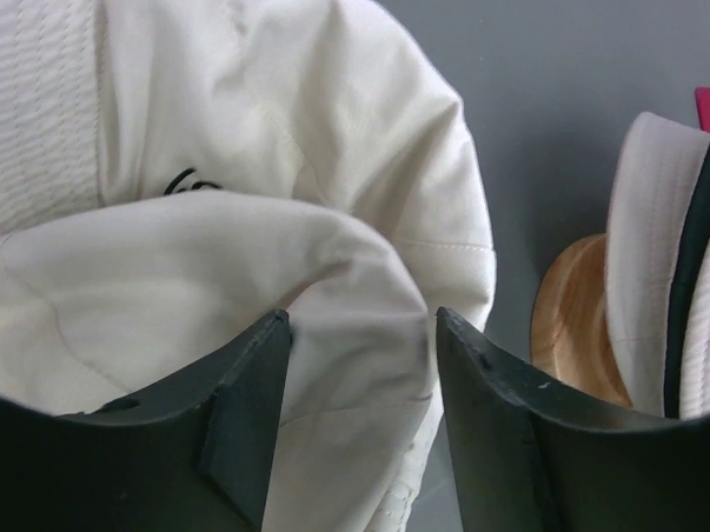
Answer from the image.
(1) Along the optical axis, what's the offset from the spot at pixel (112, 121) to the spot at pixel (698, 151)? Answer in mm. Tell me briefly.
Solution: That's about 48 millimeters.
(2) Give me the depth of the spot at pixel (208, 245). Answer in mm. Tell me briefly.
Solution: 157 millimeters or so.
(3) What's the distance between the spot at pixel (112, 121) and the spot at pixel (661, 231)? Answer in mm. Tell me briefly.
Solution: ~228 millimeters
